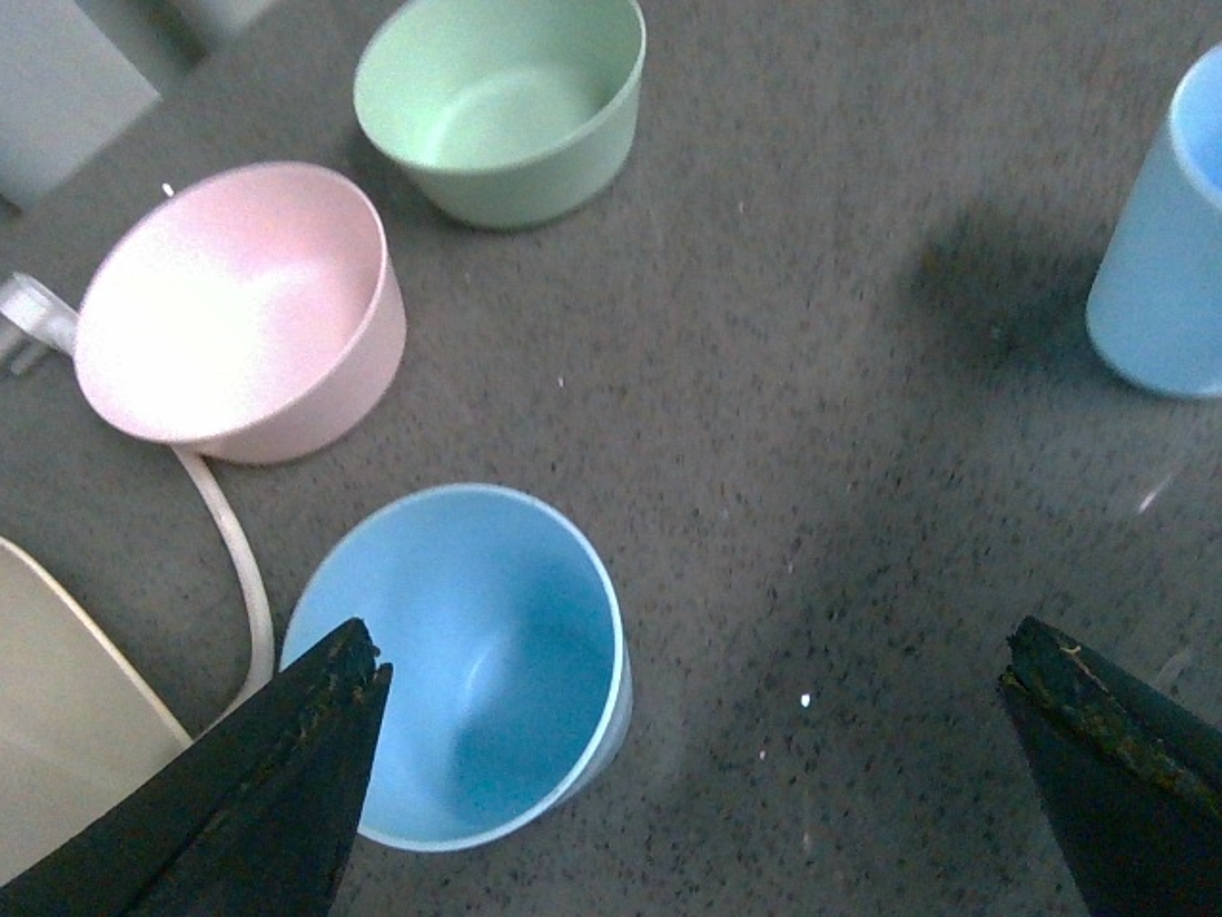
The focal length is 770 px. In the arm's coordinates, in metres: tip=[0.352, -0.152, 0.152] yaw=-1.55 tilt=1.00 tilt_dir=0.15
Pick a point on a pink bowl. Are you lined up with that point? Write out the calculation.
Pink bowl: pixel (243, 329)
Spot straight below the gripper: (724, 752)
Error right in the image ~ -0.192 m
Error up in the image ~ 0.168 m
Image right, in the arm's axes = (cos(yaw), sin(yaw)) = (cos(-1.55), sin(-1.55)) = (0.021, -1.000)
Image up, in the arm's axes = (-sin(yaw), cos(yaw)) = (1.000, 0.021)
Move = error right * image right + error up * image up = -0.192 * (0.021, -1.000) + 0.168 * (1.000, 0.021) = (0.164, 0.196) m
Target = tip + move = (0.352, -0.152) + (0.164, 0.196) = (0.516, 0.044) m
Length of the move = sqrt(0.164**2 + 0.196**2) = 0.256 m
Lined up (within 0.02 m)? 0.256 >= 0.02, so no
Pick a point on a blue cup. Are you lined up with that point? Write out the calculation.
Blue cup: pixel (482, 593)
Spot straight below the gripper: (724, 752)
Error right in the image ~ -0.067 m
Error up in the image ~ 0.041 m
Image right, in the arm's axes = (cos(yaw), sin(yaw)) = (cos(-1.55), sin(-1.55)) = (0.021, -1.000)
Image up, in the arm's axes = (-sin(yaw), cos(yaw)) = (1.000, 0.021)
Move = error right * image right + error up * image up = -0.067 * (0.021, -1.000) + 0.041 * (1.000, 0.021) = (0.040, 0.068) m
Target = tip + move = (0.352, -0.152) + (0.040, 0.068) = (0.392, -0.084) m
Length of the move = sqrt(0.040**2 + 0.068**2) = 0.079 m
Lined up (within 0.02 m)? 0.079 >= 0.02, so no
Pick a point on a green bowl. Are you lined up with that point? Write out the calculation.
Green bowl: pixel (499, 100)
Spot straight below the gripper: (724, 752)
Error right in the image ~ -0.088 m
Error up in the image ~ 0.286 m
Image right, in the arm's axes = (cos(yaw), sin(yaw)) = (cos(-1.55), sin(-1.55)) = (0.021, -1.000)
Image up, in the arm's axes = (-sin(yaw), cos(yaw)) = (1.000, 0.021)
Move = error right * image right + error up * image up = -0.088 * (0.021, -1.000) + 0.286 * (1.000, 0.021) = (0.284, 0.094) m
Target = tip + move = (0.352, -0.152) + (0.284, 0.094) = (0.636, -0.058) m
Length of the move = sqrt(0.284**2 + 0.094**2) = 0.299 m
Lined up (within 0.02 m)? 0.299 >= 0.02, so no
